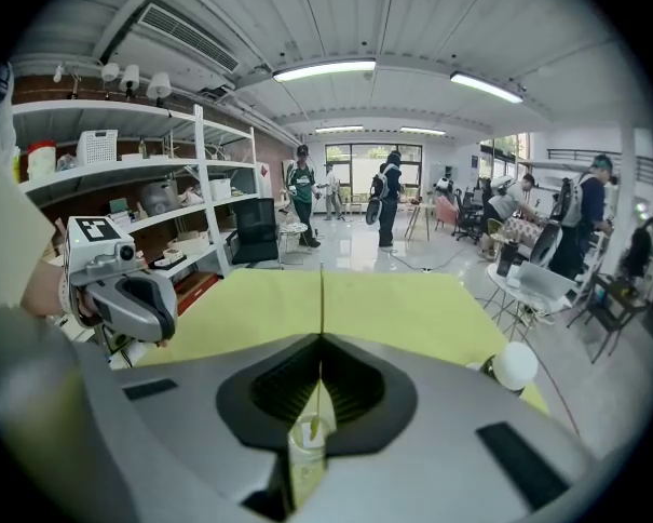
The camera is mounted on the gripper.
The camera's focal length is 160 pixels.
Estimate depth: the spot at (x=338, y=134).
Answer: Approx. 367 cm.
What's the distance between the spot at (x=450, y=158) and the spot at (x=199, y=178)?
Answer: Approx. 550 cm.
Which is farther from the spot the photo was taken from, the spot at (x=459, y=205) or the spot at (x=199, y=178)?
Answer: The spot at (x=459, y=205).
how far apart the spot at (x=196, y=192) and the spot at (x=459, y=205)
Answer: Approx. 409 cm.
If I'm looking through this camera, how far away is the spot at (x=450, y=158)?
Answer: Approx. 337 cm.
How far is the spot at (x=221, y=118) from me, looking through this camera?
Answer: Approx. 168 cm.
